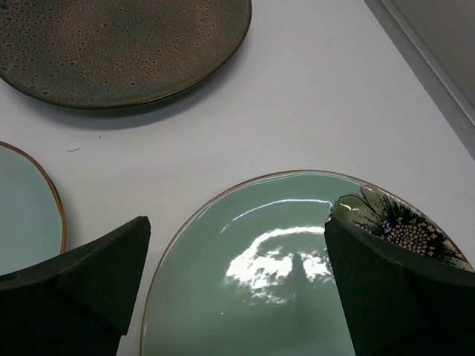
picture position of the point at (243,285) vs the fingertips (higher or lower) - lower
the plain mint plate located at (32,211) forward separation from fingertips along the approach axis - 3.6 cm
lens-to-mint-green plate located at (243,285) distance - 18.3 cm
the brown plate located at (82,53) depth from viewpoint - 26.5 cm
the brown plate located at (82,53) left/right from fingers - left: 14.3 cm
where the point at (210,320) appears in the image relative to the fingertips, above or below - below
